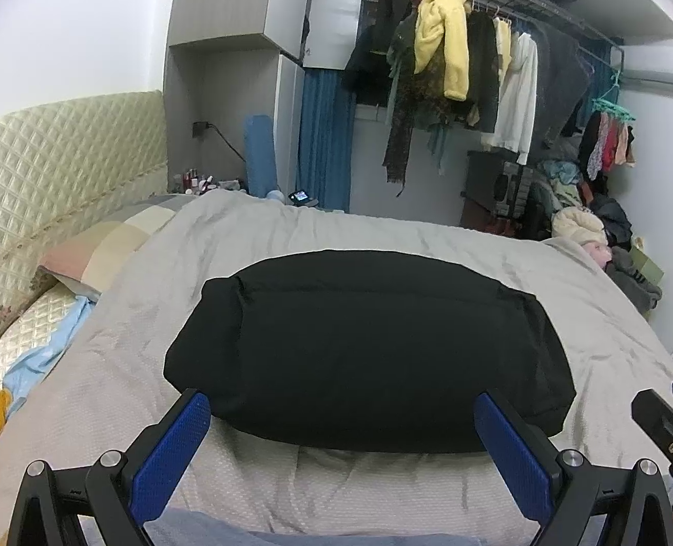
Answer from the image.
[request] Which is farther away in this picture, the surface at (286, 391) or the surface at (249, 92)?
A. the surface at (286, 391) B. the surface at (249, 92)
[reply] B
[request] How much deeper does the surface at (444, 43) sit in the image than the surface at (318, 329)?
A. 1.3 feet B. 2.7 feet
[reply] B
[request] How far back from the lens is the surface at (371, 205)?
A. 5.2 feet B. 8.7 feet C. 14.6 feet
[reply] B
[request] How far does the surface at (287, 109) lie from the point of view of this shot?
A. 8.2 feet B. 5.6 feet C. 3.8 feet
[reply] B
